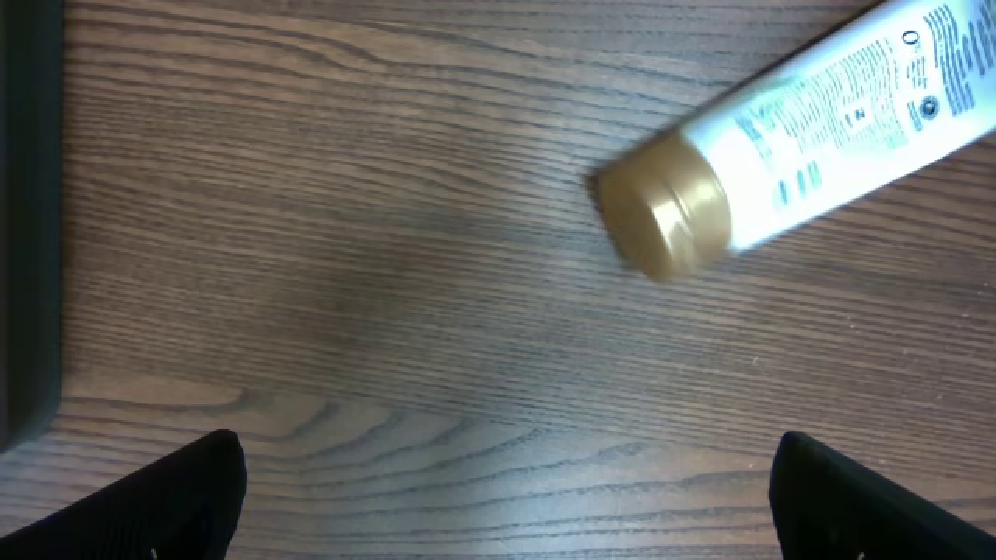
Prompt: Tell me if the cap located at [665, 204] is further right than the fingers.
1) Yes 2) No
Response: 1

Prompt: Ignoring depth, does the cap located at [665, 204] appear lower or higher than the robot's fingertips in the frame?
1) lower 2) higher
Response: 2

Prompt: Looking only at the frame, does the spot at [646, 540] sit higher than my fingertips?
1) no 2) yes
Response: 1

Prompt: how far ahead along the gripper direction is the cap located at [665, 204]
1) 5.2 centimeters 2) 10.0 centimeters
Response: 2

